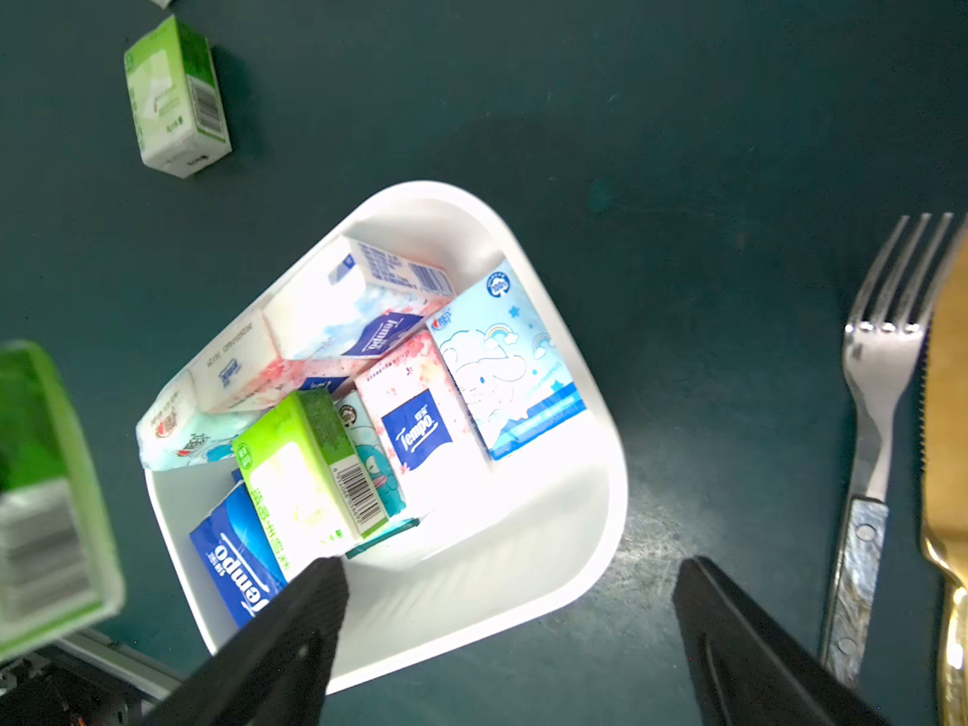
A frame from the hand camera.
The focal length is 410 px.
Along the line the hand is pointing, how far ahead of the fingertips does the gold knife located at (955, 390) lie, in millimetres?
77 millimetres
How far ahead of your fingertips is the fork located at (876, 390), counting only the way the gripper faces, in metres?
0.084 metres
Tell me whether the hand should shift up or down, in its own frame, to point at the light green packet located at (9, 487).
up
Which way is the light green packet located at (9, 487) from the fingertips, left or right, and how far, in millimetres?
left 114 millimetres
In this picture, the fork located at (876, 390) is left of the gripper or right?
right
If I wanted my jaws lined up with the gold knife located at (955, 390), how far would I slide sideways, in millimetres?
right 177 millimetres
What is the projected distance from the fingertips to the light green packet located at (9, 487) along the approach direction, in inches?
0.3 inches
